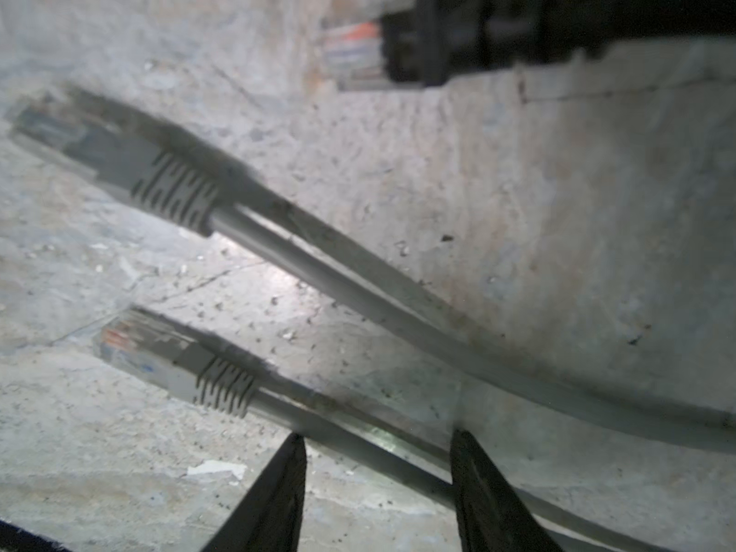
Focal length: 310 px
Prompt: In this image, which is closer: the spot at (123,95) or the spot at (355,478)?
(A) the spot at (355,478)
(B) the spot at (123,95)
Response: (B)

Prompt: Tell me the distance from the viewpoint to the spot at (187,159).
(A) 3.6 centimeters
(B) 7.5 centimeters
Response: (B)

Prompt: If you stretched a string from the spot at (355,478) straight to the spot at (397,325), how long would it be?
(A) 5.9 centimeters
(B) 2.8 centimeters
(C) 12.6 centimeters
Response: (A)

